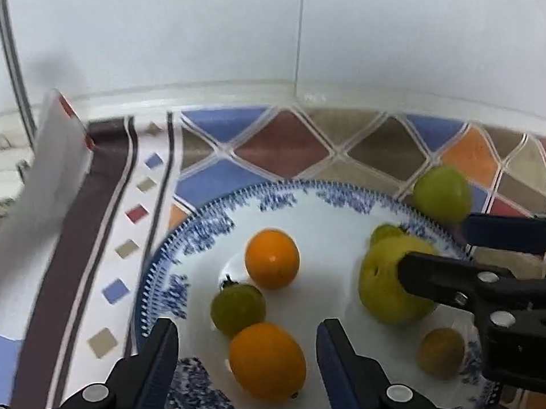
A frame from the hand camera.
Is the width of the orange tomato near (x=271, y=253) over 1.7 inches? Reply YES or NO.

NO

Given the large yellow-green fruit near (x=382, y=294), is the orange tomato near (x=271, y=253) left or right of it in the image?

Left

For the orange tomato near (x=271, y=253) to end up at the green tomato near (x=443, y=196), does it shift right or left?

Right

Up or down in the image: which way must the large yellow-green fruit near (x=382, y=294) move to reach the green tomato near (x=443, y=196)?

Up

